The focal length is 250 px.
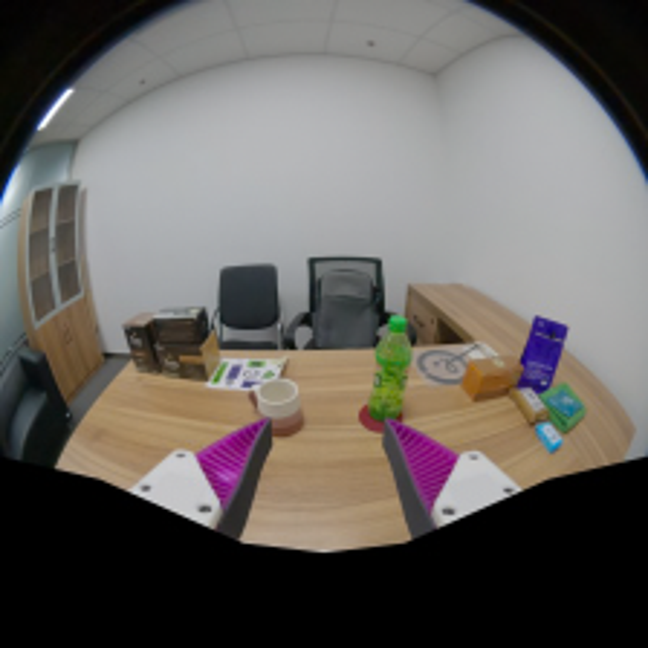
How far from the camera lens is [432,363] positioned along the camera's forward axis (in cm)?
64.5

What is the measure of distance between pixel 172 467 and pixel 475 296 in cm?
150.1

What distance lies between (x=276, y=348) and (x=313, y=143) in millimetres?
1386

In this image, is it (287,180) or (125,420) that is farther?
(287,180)

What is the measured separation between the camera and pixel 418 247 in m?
1.717

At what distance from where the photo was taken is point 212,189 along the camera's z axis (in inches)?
57.49

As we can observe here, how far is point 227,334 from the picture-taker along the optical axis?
5.899ft

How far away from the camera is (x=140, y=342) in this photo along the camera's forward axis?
20.91 inches

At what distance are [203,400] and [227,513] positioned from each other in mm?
512

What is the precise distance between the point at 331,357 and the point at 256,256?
4.056 ft

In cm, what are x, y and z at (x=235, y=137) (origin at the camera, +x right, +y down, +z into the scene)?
(-62.8, -129.4, 132.0)

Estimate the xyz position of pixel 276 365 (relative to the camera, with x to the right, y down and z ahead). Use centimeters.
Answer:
(-12.8, 11.2, 64.2)

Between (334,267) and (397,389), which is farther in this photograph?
(334,267)

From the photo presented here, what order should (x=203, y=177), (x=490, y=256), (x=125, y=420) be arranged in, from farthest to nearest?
(x=203, y=177) > (x=490, y=256) > (x=125, y=420)

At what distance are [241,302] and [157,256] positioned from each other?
886 millimetres

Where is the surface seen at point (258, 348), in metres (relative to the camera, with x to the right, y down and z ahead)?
(-0.386, 0.150, 1.425)

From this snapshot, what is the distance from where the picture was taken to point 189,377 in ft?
1.846

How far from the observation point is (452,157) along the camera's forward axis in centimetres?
136.9

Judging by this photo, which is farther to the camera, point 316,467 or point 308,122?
point 308,122

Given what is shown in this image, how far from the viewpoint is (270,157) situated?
1414 millimetres

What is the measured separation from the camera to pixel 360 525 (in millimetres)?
259

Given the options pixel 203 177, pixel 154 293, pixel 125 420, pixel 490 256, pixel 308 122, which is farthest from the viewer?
pixel 154 293

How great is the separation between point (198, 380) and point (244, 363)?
0.137 m
